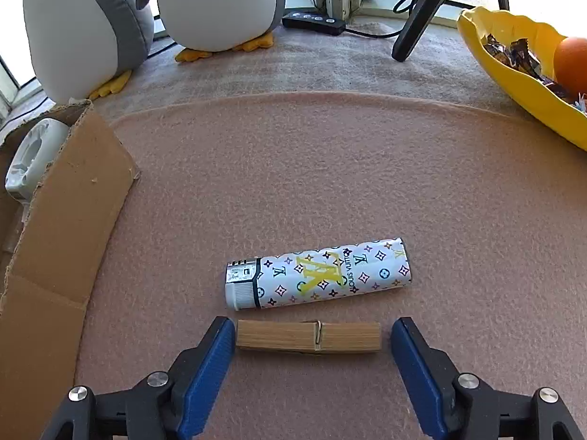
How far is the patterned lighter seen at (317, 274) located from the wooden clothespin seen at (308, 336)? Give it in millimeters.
26
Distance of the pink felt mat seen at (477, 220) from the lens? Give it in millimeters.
139
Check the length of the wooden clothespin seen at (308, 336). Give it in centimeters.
5.7
